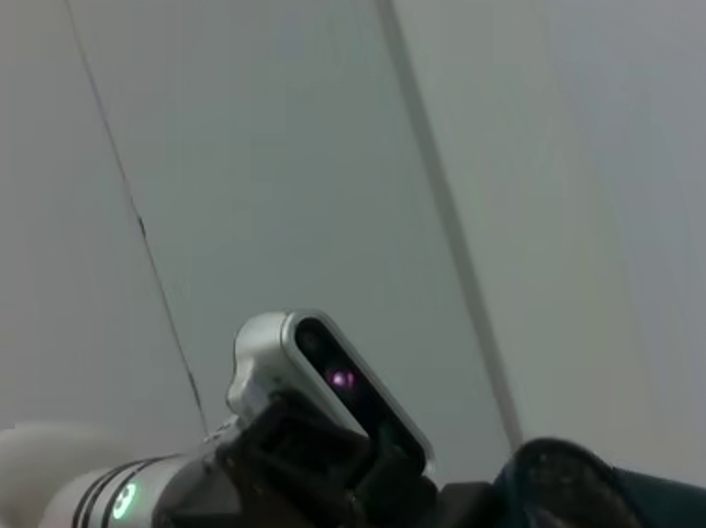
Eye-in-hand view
Input: distance from camera to pixel column 86, row 377? I need it in m.
Output: Approx. 1.374 m.
Input: Distance of pixel column 494, row 262 from the lens? I need it in m.
Output: Approx. 1.190 m.
Input: Please compute the straight-line distance between pixel column 501, row 83 and pixel column 137, row 278. I need it in m.
Output: Approx. 0.549 m.
Input: Distance from camera: which is greater, pixel column 290, row 107 or pixel column 643, row 71?
Output: Pixel column 290, row 107.
Input: Say which is more distant from the camera: pixel column 624, row 49 or pixel column 501, row 83.
Output: Pixel column 501, row 83.
Input: Less than 2.1 m between the lens and pixel column 137, row 278? Yes or no?
Output: Yes.
